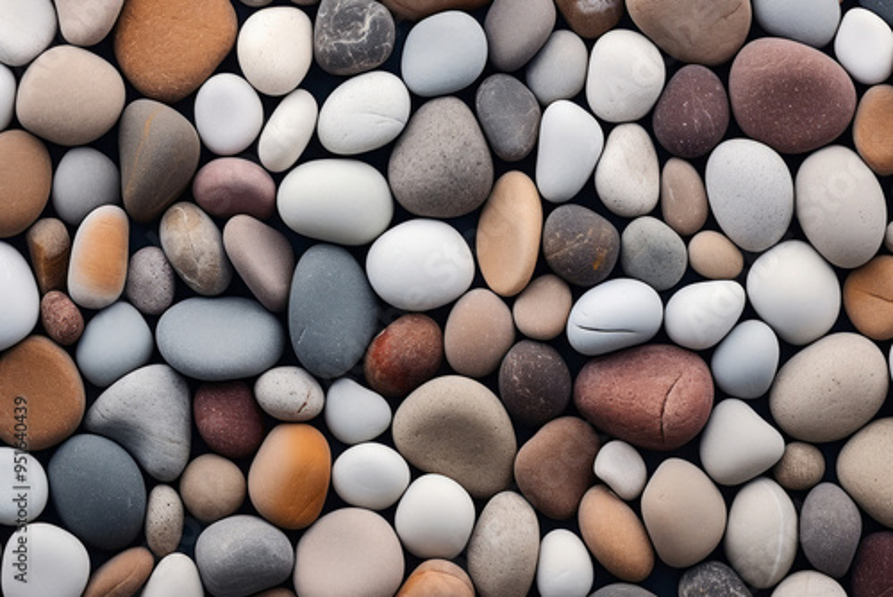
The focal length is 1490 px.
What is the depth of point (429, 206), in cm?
56.8
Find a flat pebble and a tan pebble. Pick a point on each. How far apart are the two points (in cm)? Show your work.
Flat pebble: at (220, 338), depth: about 56.2 cm
Tan pebble: at (509, 235), depth: about 56.9 cm
Offset in the image plane: about 11.6 cm
Depth offset = 56.9 - 56.2 = 0.7 cm
Total distance = sqrt(offset in the image plane^2 + depth offset^2) = sqrt(11.6^2 + 0.7^2) = 11.6 cm
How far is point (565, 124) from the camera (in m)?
0.56
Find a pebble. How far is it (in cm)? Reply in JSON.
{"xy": [331, 311], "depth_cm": 56.3}
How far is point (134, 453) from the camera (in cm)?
56.8
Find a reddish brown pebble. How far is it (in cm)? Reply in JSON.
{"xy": [647, 395], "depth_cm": 55.9}
